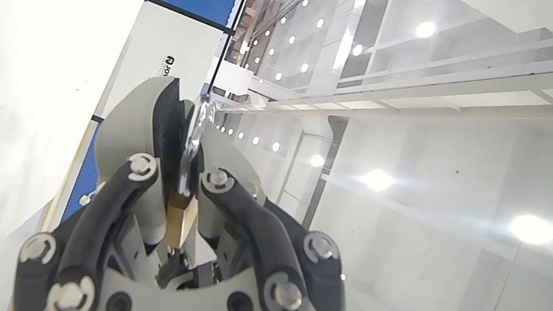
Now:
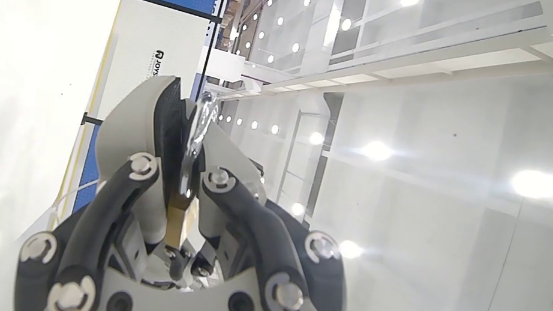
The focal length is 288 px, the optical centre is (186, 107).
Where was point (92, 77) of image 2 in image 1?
[106, 76]
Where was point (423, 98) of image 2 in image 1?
[429, 131]
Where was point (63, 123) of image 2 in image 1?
[73, 120]
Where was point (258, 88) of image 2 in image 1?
[263, 104]
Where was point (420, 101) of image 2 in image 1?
[425, 133]
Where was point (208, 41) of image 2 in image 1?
[219, 52]
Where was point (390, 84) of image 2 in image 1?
[396, 114]
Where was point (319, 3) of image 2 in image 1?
[332, 26]
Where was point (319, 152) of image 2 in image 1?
[318, 175]
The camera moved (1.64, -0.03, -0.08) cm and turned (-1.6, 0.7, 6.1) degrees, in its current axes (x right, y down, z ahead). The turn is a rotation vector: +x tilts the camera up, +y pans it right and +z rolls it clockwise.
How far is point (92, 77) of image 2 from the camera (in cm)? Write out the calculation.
Match in image 1: (106, 76)
Lens distortion: small
Without the rotation = (106, 76) rotated by (1.6, -0.7, -6.1) degrees = (99, 77)
Shift in x = 99 - 92 = 7 px, too small to triangulate
Estimated depth ≈ 62.6 cm
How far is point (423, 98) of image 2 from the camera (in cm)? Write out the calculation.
Match in image 1: (429, 131)
Lens distortion: too large to triangulate
Estimated depth ≈ 394.3 cm
